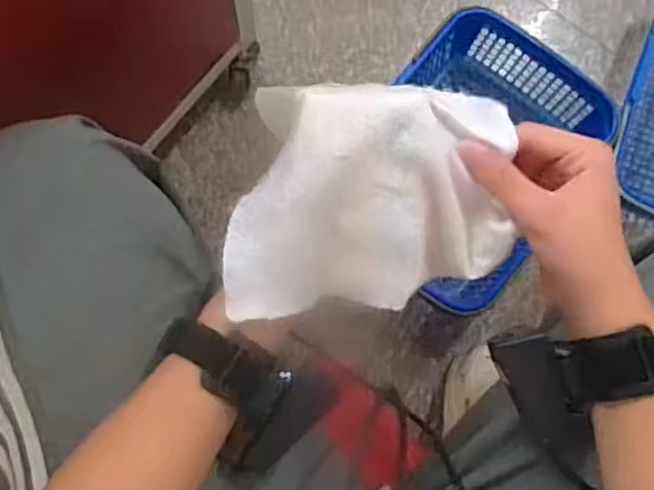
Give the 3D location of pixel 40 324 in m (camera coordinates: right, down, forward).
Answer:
(-0.164, 0.046, 0.387)

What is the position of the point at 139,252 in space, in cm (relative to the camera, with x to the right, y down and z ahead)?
(-11.9, 0.5, 43.0)

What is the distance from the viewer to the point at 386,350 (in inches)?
35.54

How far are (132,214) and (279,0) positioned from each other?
2.149ft

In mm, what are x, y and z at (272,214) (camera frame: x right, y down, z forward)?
(-30, -17, 371)

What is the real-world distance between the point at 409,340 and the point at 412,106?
57.0 cm

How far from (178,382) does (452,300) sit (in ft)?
1.899

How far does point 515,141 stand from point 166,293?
0.231 meters

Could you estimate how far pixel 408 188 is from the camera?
390 millimetres

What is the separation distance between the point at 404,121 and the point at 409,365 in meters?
0.576

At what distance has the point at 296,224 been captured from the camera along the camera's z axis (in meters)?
0.376

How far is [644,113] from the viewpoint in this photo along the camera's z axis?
99.7cm

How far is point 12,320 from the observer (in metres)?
0.382

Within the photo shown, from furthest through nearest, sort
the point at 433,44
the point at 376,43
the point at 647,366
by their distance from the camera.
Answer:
the point at 376,43, the point at 433,44, the point at 647,366

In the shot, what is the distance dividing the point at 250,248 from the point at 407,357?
1.851ft

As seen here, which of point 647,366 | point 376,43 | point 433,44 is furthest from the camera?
point 376,43

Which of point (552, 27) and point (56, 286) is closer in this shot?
point (56, 286)

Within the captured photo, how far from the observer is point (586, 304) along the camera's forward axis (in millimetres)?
385

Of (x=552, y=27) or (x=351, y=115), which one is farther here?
(x=552, y=27)

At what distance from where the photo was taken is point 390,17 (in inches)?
39.25

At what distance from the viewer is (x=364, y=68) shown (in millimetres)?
974

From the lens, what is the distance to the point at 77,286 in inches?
15.94

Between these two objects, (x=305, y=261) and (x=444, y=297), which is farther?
(x=444, y=297)
